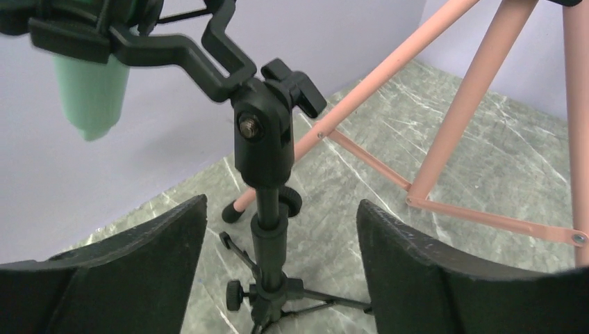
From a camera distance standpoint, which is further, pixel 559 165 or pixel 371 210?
pixel 559 165

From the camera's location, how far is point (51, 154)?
0.868 ft

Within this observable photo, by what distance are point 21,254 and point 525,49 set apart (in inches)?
30.75

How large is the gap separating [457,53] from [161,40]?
673mm

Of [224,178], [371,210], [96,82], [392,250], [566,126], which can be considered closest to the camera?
[392,250]

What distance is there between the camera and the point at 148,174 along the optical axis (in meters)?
0.35

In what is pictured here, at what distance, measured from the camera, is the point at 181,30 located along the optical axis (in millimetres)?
291

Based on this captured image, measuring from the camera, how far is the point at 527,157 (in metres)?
0.44

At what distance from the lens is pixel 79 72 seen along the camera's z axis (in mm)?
150

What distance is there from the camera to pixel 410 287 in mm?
81

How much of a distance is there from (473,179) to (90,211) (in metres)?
0.47

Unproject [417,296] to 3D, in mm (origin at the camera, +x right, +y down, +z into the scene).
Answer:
(32, 33, 77)

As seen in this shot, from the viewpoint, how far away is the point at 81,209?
12.24 inches

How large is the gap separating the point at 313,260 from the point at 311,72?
292 mm

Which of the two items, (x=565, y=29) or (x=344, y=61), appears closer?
(x=565, y=29)

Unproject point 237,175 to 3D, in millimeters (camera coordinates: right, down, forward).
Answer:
(-74, 9, 393)

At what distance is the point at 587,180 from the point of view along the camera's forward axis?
7.18 inches

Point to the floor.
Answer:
(390, 83)
